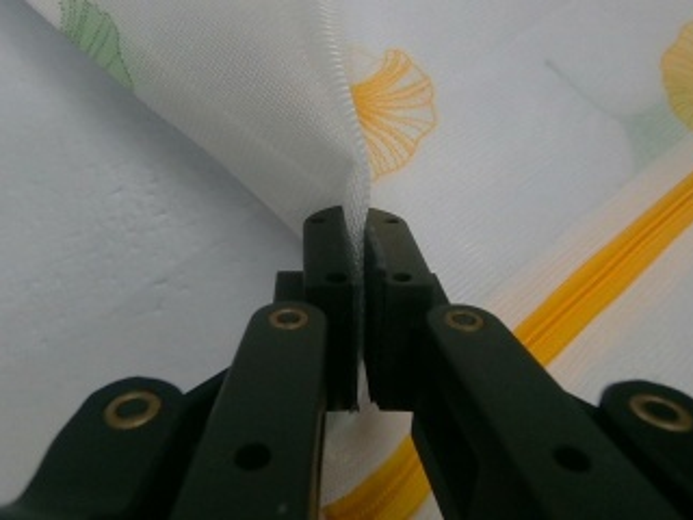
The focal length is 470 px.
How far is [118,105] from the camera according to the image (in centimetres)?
14.6

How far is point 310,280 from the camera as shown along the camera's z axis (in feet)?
0.272

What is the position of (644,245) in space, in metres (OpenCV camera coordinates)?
(0.104, -0.005, 0.170)

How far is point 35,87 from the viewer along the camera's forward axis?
0.142m

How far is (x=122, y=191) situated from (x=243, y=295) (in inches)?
1.93

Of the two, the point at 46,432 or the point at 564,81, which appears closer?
the point at 46,432

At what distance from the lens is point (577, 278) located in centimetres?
16.0

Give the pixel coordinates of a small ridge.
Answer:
(293, 139)

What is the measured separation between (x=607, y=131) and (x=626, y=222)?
37mm

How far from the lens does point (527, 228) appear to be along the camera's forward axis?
0.532 feet

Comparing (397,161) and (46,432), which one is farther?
(397,161)

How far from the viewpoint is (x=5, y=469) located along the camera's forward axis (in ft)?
0.363

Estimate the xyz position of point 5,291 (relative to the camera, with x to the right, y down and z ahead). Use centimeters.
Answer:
(-9.4, 0.9, 12.3)

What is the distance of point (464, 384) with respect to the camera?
0.063 m

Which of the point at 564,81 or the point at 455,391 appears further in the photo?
the point at 564,81

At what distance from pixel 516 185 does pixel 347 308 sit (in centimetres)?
10.7

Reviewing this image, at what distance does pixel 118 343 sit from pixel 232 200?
2.06 inches

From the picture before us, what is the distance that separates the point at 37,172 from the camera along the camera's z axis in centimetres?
13.5
